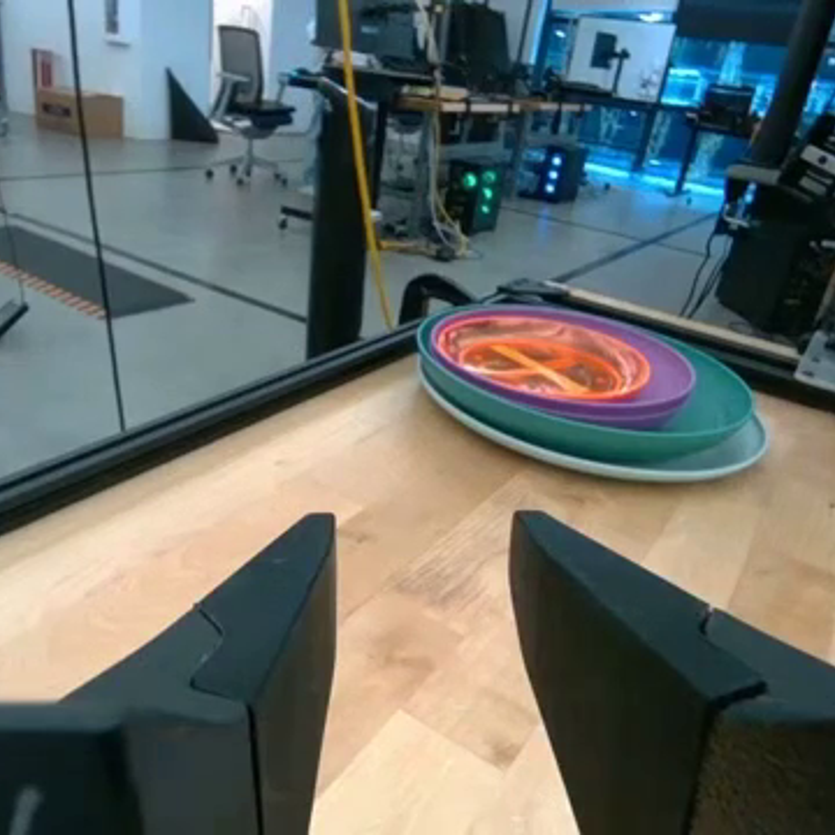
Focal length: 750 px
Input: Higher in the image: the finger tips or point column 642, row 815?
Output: the finger tips
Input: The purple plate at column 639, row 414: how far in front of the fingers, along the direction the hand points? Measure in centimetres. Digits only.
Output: 37.1
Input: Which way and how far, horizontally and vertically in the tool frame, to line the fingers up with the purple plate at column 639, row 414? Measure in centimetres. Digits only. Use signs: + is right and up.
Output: (+17.9, -10.6)
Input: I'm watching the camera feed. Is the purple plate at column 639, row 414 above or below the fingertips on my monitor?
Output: above
